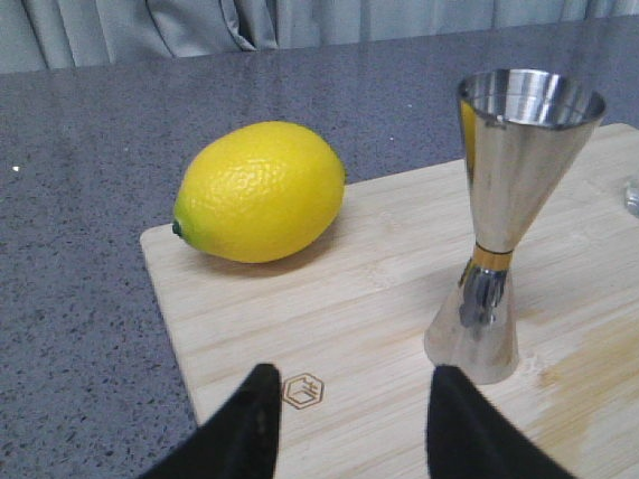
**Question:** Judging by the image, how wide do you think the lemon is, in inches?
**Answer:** 2.9 in.

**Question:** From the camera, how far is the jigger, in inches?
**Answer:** 6.5 in.

